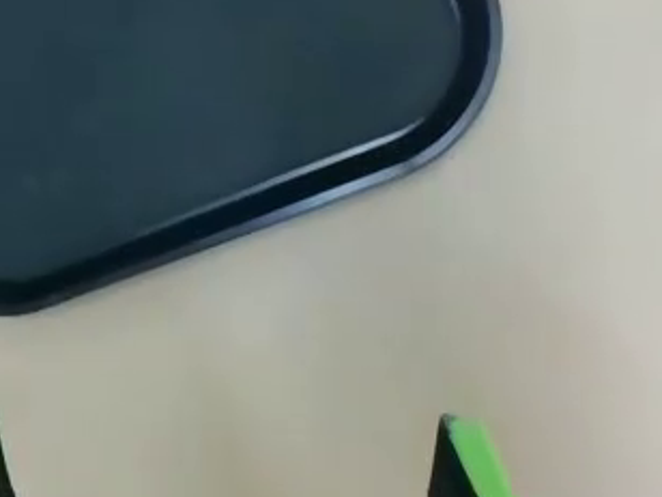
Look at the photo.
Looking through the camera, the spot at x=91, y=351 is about 12.0 inches away.
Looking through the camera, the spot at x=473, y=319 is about 11.5 inches away.
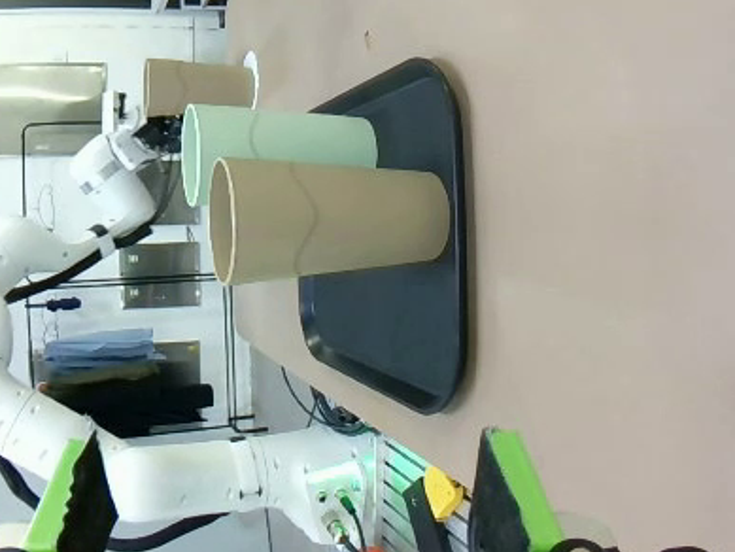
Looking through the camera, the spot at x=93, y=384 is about 153.2 inches away.
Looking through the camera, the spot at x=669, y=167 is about 11.8 inches away.
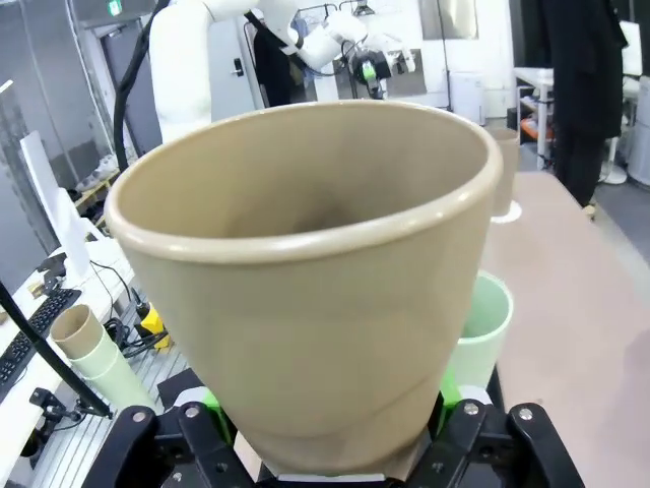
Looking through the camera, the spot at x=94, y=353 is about 18.9 inches away.
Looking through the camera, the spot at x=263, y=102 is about 147.4 inches away.
